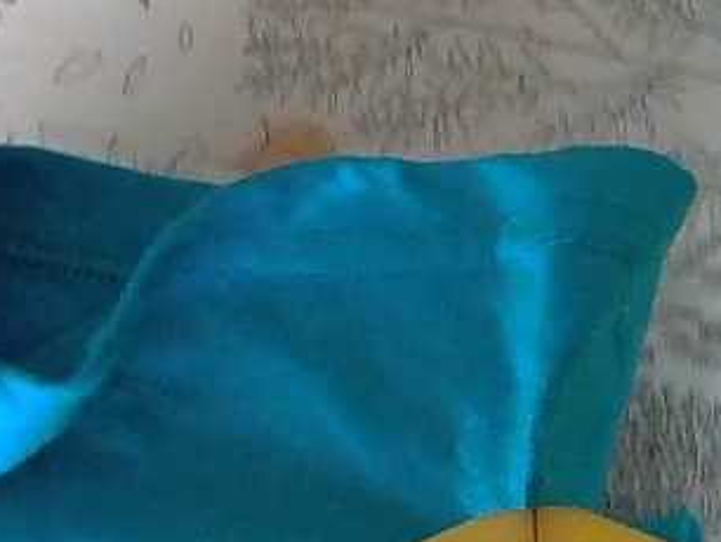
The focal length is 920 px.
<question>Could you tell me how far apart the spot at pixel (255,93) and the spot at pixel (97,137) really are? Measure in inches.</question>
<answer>Close to 1.5 inches.</answer>
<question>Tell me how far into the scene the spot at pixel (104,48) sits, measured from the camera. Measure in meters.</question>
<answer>Somewhere near 0.231 meters.</answer>
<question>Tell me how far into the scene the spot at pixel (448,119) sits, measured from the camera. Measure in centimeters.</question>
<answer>Its depth is about 22.4 centimeters.</answer>
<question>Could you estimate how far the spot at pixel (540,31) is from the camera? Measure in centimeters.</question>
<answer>Maybe 22.0 centimeters.</answer>
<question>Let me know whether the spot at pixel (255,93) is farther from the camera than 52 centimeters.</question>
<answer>no</answer>
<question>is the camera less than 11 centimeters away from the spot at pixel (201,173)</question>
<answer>no</answer>
